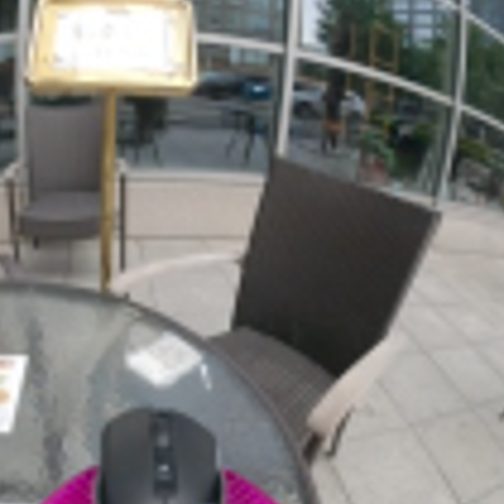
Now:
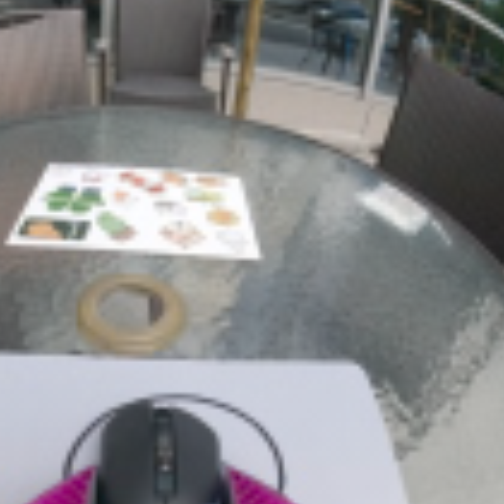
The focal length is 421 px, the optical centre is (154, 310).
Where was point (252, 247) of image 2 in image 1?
[7, 422]
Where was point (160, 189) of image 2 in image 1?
out of view
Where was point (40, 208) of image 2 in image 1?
out of view
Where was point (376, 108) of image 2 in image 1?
hidden
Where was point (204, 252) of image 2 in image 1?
out of view
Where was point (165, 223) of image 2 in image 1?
out of view
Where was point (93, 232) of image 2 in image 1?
out of view
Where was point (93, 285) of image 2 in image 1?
out of view
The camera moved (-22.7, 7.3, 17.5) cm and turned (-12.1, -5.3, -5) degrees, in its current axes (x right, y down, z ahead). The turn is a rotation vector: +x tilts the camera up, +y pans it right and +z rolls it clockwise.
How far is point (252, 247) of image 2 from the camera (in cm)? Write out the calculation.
Same point in image 1: (7, 422)
Lens distortion: too large to triangulate
Estimated depth ≈ 35.8 cm
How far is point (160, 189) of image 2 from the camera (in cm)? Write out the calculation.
Same point in image 1: out of view, so can't triangulate
Estimated depth ≈ 42.1 cm
